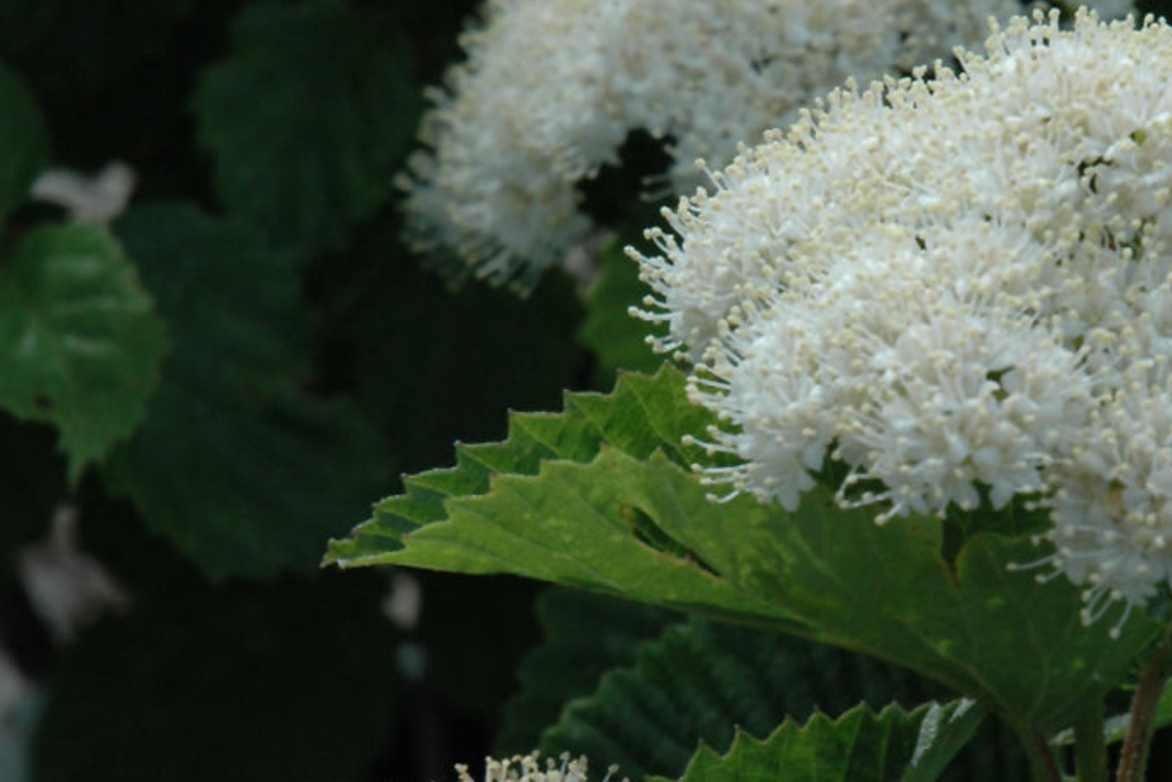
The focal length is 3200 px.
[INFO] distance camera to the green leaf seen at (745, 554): 31.0 cm
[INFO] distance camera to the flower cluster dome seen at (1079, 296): 30.9 cm
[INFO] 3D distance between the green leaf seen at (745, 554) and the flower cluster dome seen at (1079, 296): 4.1 cm
